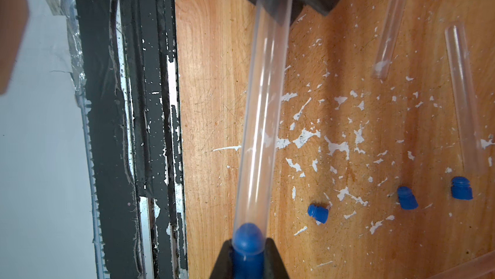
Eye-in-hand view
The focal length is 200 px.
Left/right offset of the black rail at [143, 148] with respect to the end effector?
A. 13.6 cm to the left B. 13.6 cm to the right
A

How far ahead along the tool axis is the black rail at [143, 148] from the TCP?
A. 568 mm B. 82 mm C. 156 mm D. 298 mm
C

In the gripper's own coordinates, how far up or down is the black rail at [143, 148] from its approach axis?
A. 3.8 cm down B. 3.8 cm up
A

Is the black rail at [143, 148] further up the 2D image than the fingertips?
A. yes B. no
A

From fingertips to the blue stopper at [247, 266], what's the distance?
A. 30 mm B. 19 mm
B

